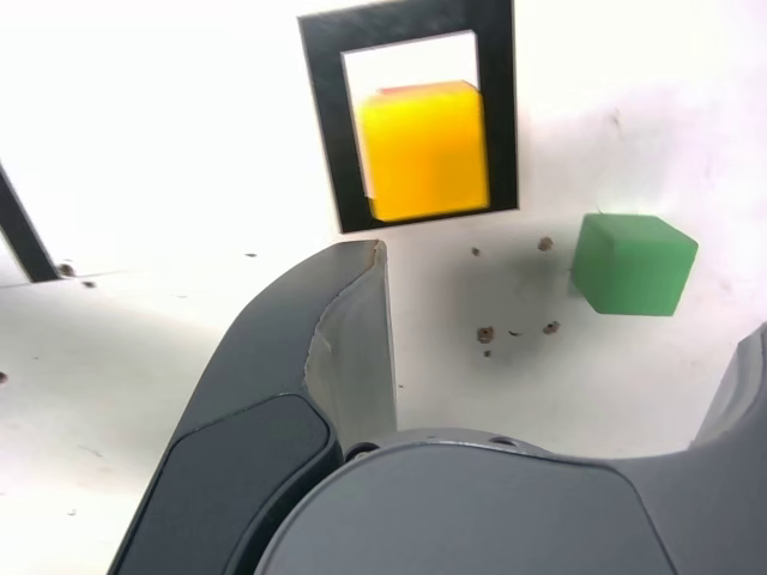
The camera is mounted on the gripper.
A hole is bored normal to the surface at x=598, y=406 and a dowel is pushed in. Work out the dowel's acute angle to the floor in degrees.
90
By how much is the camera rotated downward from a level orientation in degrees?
63
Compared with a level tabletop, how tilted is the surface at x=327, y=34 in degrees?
0
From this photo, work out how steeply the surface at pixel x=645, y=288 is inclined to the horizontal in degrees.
3
